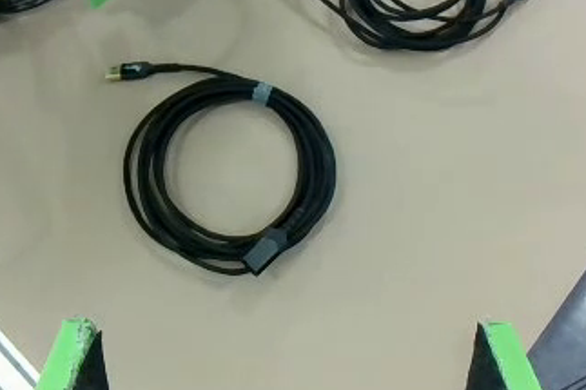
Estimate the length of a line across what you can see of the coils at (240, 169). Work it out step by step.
Actual size ≈ 15.4 cm
Edges: (124, 169), (334, 169)
Apparent size = 334 - 124 = 210 px
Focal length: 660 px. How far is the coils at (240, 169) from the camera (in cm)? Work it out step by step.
Depth = focal length × actual size / apparent size = 660 × 15.4 / 210 = 48.4 cm
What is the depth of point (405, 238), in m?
0.457
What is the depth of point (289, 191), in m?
0.470
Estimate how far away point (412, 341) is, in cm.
43.4
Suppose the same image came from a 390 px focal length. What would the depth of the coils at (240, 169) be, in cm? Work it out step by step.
Depth = focal length × actual size / apparent size = 390 × 15.4 / 210 = 28.6 cm
